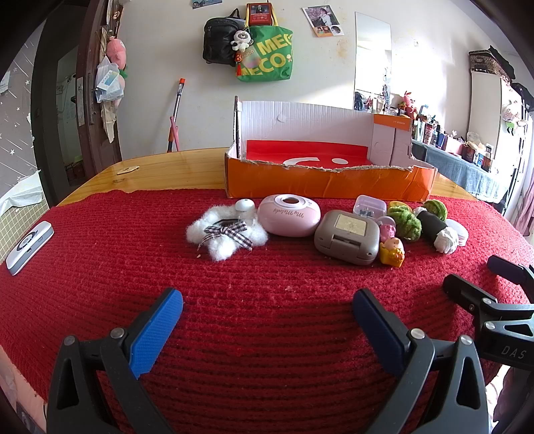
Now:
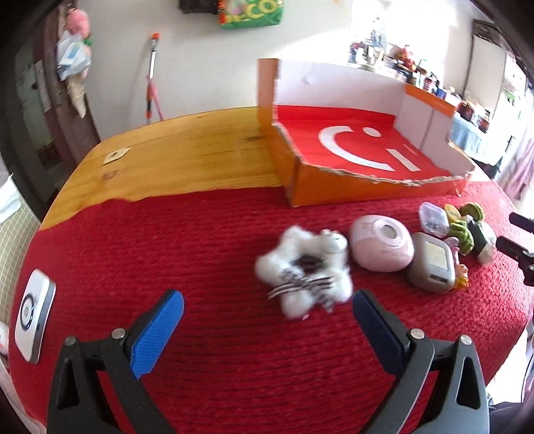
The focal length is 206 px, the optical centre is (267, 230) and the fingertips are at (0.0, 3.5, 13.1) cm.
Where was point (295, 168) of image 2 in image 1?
[225, 162]
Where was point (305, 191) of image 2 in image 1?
[235, 182]
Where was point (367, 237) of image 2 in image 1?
[266, 202]
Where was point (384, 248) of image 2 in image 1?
[277, 208]
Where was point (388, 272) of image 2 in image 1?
[293, 237]
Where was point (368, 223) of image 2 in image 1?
[274, 196]
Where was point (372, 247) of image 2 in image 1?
[268, 209]
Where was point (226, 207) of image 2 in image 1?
[182, 197]
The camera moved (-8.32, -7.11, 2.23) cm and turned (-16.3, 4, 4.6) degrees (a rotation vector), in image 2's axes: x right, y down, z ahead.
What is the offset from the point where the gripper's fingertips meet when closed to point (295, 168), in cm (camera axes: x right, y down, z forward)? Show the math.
Match in image 1: (225, 162)
Lens distortion: small
Without the rotation = (225, 162) rotated by (16.3, -4, -4.6) degrees = (193, 91)
Disparity in x = 193 - 295 = -102 px
Pixels from centre = 193 - 267 = -74 px
Depth = (focal length · move right - pixels from centre · move ahead) / disparity = (206 · (-8.32) - (-74) · 2.23) / (-102) = (-1713.92 - (-165.02)) / (-102) = -1548.9 / (-102) = 15.2 cm
Right of the camera ≈ 2.1 cm
Down from the camera ≈ -4.7 cm
Offset = (right, down, depth) - fingertips = (2.1, -4.7, 15.2) - (0.0, 3.5, 13.1) = (2.1, -8.2, 2.1) cm
Between the fingers? no
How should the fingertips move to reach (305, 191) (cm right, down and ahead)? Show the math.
Match in image 1: (235, 182)
Lens distortion: small
Without the rotation = (235, 182) rotated by (16.3, -4, -4.6) degrees = (208, 116)
Disparity in x = 208 - 305 = -97 px
Pixels from centre = 208 - 267 = -59 px
Depth = (focal length · move right - pixels from centre · move ahead) / disparity = (206 · (-8.32) - (-59) · 2.23) / (-97) = (-1713.92 - (-131.57)) / (-97) = -1582.35 / (-97) = 16.3 cm
Right of the camera = (x - centre x) · depth / focal length = (305 - 267) · 16.3 / 206 = 3.0 cm
Down from the camera = (y - centre y) · depth / focal length = (191 - 230) · 16.3 / 206 = -3.1 cm
Offset = (right, down, depth) - fingertips = (3.0, -3.1, 16.3) - (0.0, 3.5, 13.1) = (3.0, -6.6, 3.2) cm
Between the fingers? no
